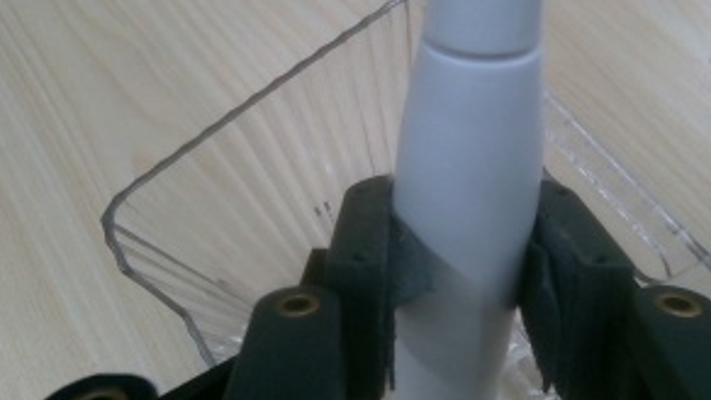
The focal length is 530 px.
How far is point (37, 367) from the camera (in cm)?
20.0
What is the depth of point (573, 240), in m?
0.079
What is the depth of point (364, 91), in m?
0.246
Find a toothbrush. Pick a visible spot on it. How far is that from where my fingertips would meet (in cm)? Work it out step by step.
Where the fingertips would meet: at (447, 213), depth ≈ 11.2 cm
Toothbrush: at (468, 159), depth ≈ 8.0 cm
Forward = object depth - fingertip depth = 8.0 - 11.2 = -3.2 cm
Right of the fingertips ≈ 0.1 cm
Down from the fingertips ≈ -1.0 cm
Straight-line distance = sqrt(forward^2 + right^2 + down^2) = sqrt((-3.2)^2 + 0.1^2 + (-1.0)^2) = 3.4 cm
